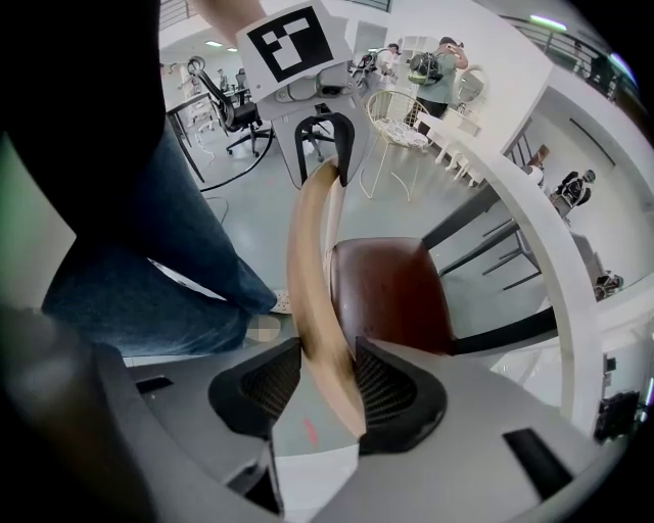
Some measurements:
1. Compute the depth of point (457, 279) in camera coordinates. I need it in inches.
34.6
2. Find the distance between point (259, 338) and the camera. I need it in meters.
0.694
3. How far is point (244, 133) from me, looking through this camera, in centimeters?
150.3
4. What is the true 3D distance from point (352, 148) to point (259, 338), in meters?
0.839
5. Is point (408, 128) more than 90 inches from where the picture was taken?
no
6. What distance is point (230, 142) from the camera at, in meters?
1.489
